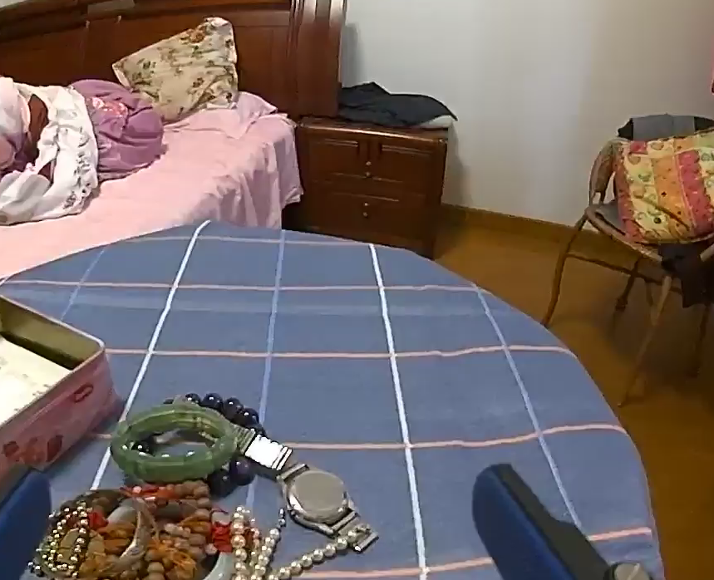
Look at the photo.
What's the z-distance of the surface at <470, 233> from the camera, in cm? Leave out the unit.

215

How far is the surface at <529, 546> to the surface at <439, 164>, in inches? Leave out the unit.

67

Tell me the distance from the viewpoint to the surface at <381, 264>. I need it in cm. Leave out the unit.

49

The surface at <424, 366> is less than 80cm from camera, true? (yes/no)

Yes.

